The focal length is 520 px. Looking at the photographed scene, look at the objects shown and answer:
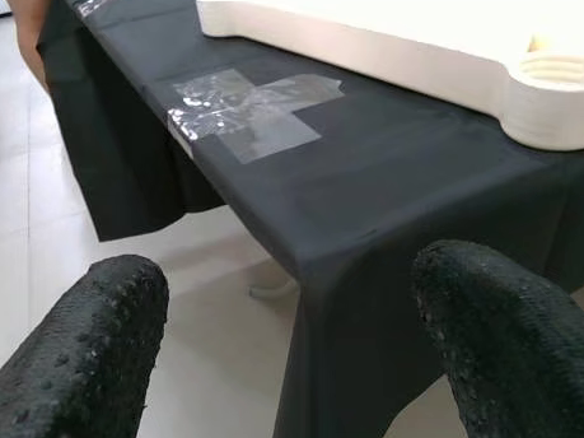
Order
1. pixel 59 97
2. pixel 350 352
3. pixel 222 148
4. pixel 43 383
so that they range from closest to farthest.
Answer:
pixel 43 383 < pixel 350 352 < pixel 222 148 < pixel 59 97

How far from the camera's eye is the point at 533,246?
11.34 inches

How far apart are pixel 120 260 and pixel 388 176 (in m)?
0.20

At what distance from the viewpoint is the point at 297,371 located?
247 mm

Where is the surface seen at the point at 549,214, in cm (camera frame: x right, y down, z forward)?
(13.4, -0.2, 28.1)

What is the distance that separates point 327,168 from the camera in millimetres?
281

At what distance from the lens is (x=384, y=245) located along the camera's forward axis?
23.7cm

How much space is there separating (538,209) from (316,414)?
15.4 centimetres

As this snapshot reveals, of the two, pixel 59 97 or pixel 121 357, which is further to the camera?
pixel 59 97

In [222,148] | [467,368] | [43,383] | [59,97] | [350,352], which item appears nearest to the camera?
[43,383]

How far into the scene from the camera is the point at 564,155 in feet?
0.92

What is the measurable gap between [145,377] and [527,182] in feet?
0.77

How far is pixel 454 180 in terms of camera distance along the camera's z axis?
264 mm

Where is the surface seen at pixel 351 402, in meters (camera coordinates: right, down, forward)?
(0.030, 0.092, 0.263)

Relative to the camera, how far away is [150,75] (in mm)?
435

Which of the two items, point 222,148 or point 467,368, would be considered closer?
point 467,368

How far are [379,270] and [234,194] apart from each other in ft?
0.30

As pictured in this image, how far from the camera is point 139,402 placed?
81 mm

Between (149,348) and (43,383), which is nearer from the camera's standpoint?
(43,383)

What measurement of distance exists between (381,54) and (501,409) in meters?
0.32

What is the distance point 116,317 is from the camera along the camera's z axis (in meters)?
0.07

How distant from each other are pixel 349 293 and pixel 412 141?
106 mm

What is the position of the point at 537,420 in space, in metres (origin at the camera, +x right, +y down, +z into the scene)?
(0.031, 0.026, 0.069)
